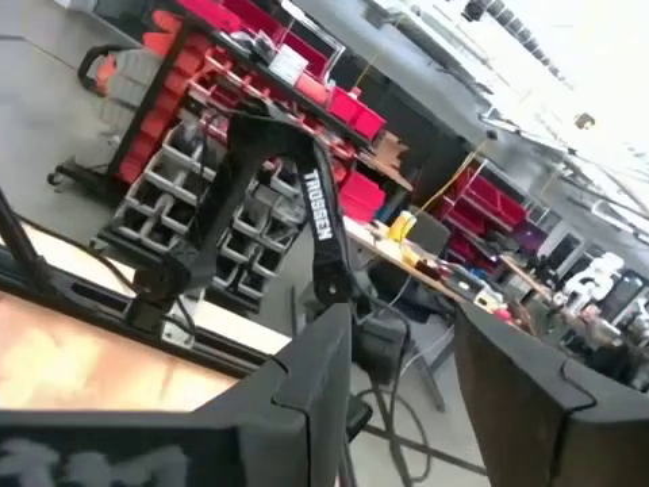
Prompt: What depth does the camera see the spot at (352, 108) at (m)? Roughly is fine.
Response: 2.2 m.

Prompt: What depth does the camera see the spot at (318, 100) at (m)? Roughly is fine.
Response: 2.1 m.

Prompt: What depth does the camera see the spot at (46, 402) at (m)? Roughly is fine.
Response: 0.5 m.

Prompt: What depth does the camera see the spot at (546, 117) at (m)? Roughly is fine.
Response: 4.5 m.

